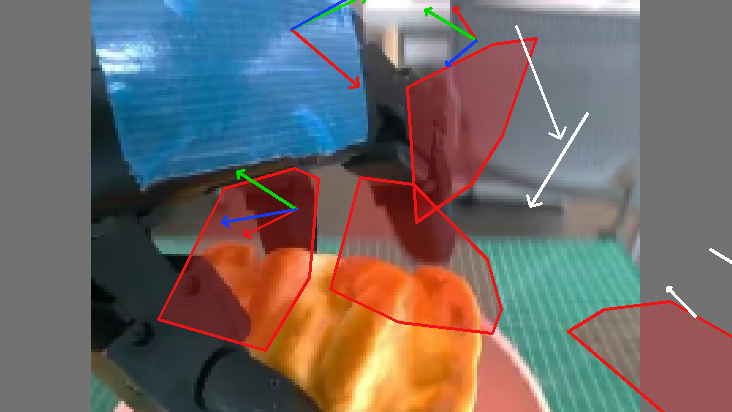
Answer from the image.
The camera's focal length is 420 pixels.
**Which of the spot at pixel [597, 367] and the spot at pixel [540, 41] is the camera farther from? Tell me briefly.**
The spot at pixel [540, 41], it's more distant.

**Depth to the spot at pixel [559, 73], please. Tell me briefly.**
81.5 centimetres, roughly.

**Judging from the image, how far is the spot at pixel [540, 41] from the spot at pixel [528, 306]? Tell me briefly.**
They're about 63.2 centimetres apart.

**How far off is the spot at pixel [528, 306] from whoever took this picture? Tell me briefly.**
Somewhere near 34.0 centimetres.

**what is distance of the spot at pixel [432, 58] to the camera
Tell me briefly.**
The spot at pixel [432, 58] sits about 100.1 centimetres away.

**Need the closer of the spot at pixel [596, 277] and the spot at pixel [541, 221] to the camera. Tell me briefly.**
The spot at pixel [596, 277] is closest.

